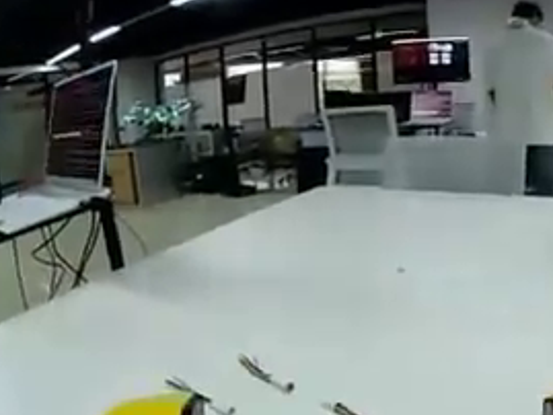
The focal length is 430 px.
Comparing point 496,179 with point 177,54, the nearer to the camera is point 496,179.
Point 360,212 and point 547,103 are 1.8 metres apart.
Point 360,212 has a depth from the camera of 1.1 metres.
From the lens, point 210,155 is about 5.6 metres away.
Comparing point 241,111 with point 547,103, the nearer to the camera is point 547,103.
